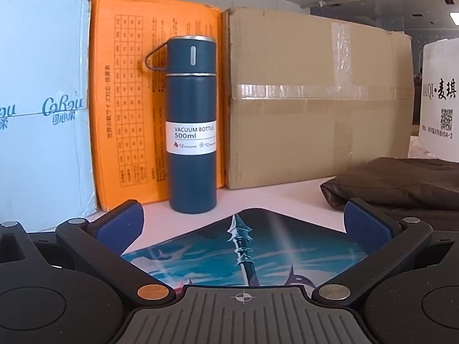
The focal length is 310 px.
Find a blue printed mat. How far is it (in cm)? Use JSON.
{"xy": [244, 251], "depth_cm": 29.2}
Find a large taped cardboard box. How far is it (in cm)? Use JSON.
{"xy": [319, 93], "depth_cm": 50.7}
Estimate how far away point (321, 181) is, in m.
0.521
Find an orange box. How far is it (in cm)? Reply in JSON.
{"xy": [136, 98], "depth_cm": 39.3}
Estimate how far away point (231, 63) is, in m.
0.449
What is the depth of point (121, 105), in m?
0.381
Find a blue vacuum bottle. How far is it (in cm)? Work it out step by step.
Location: (192, 126)
Edges: (180, 36), (182, 212)
Size in pixels = sqrt((182 - 180)^2 + (212 - 36)^2) = 176 px
Physical size: about 22.5 cm
Depth = focal length * physical size / size in pixels = 310 * 22.5 / 176 = 39.6 cm
